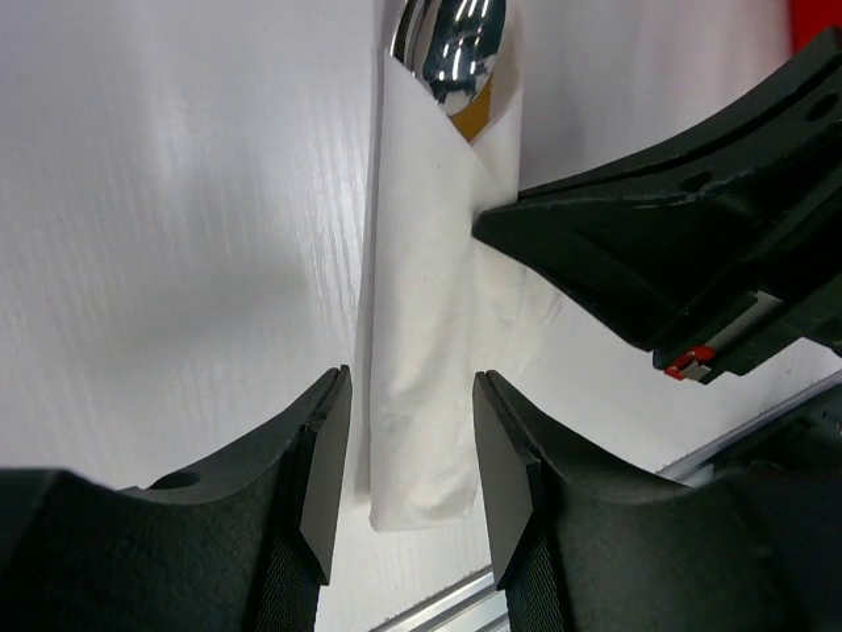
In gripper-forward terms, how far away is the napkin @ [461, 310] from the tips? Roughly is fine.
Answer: 2 in
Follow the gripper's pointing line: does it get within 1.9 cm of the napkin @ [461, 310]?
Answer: no
